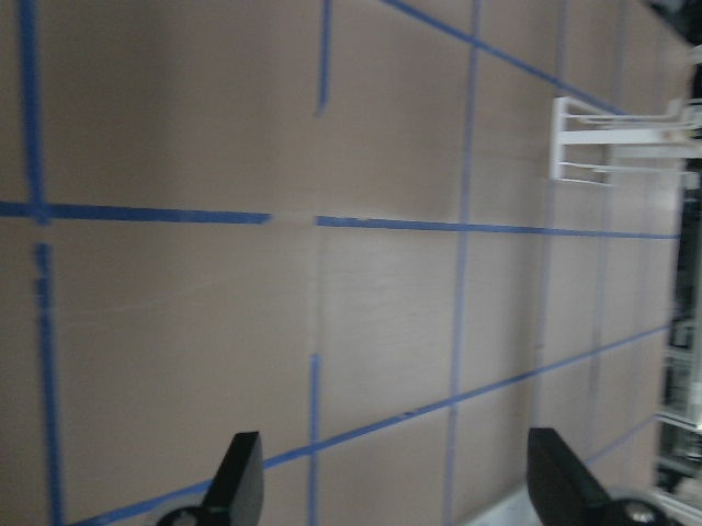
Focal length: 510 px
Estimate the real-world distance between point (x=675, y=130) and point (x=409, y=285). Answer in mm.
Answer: 431 mm.
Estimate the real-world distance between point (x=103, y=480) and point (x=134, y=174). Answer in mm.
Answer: 238 mm.
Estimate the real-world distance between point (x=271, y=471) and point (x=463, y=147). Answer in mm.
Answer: 445 mm.
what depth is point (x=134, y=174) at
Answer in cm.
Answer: 38.1 cm.
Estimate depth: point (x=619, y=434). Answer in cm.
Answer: 117.1 cm.
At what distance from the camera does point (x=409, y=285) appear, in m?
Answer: 0.615 m.
